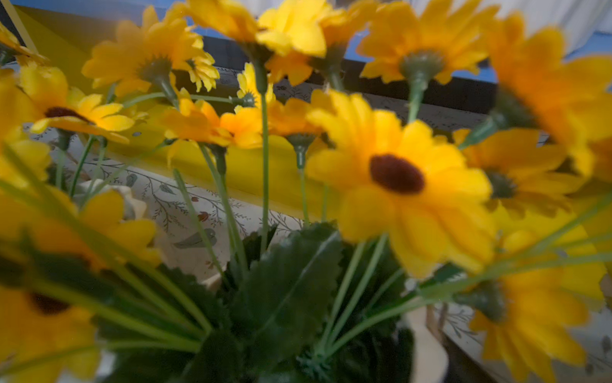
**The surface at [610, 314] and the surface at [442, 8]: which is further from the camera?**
the surface at [610, 314]

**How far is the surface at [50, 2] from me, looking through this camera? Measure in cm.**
20.9 centimetres

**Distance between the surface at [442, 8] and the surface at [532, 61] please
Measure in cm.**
3.3 centimetres

